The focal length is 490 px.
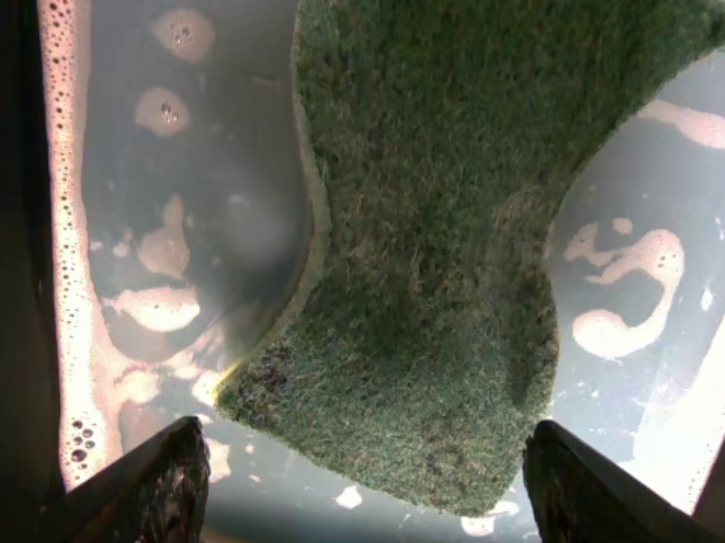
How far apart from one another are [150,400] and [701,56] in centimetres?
14.9

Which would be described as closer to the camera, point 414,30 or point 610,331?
point 414,30

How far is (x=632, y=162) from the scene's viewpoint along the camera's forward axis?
10.7cm

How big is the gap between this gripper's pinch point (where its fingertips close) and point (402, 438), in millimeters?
11

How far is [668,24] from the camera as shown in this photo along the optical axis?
9.3cm

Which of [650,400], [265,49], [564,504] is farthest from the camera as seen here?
[650,400]

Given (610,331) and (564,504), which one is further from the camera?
(610,331)

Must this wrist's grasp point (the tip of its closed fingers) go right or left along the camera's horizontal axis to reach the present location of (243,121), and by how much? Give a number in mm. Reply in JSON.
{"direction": "left", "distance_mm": 25}

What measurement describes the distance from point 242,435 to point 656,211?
4.55 inches

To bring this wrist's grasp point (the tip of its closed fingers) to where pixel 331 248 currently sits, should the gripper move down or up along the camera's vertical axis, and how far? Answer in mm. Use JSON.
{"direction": "up", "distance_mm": 39}

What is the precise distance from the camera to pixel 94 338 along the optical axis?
0.120 m

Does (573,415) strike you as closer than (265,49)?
No

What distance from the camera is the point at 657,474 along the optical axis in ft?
0.436

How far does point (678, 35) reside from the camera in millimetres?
95

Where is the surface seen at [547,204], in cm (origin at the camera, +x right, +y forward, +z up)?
(3.8, 9.9, 1.4)

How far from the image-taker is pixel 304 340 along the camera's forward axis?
10.1 centimetres

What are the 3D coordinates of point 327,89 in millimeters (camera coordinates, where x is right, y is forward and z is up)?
(-7, 91, 34)

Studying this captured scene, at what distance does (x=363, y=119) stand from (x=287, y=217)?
3.0 cm

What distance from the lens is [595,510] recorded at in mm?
69

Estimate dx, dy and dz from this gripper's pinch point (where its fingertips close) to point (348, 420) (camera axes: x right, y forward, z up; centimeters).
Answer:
(-0.3, 0.7, 0.3)

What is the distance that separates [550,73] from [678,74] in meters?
0.033

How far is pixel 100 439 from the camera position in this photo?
0.423ft

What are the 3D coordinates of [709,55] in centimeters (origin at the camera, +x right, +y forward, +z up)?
(7.2, 10.1, 4.5)

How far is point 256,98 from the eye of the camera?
0.339 feet

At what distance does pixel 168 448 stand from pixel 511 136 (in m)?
0.083

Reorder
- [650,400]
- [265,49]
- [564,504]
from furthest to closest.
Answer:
[650,400], [265,49], [564,504]

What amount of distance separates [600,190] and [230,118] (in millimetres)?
83
